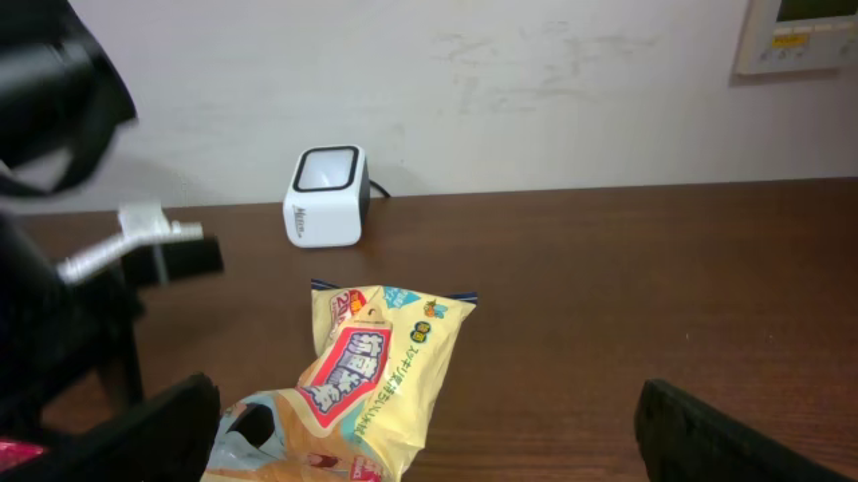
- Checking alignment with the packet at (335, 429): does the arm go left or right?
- Left, I think.
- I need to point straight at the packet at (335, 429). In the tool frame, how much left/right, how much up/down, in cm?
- It's 5.2 cm left and 13.2 cm down in the gripper's frame.
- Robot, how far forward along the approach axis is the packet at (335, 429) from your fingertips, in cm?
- Roughly 10.9 cm.
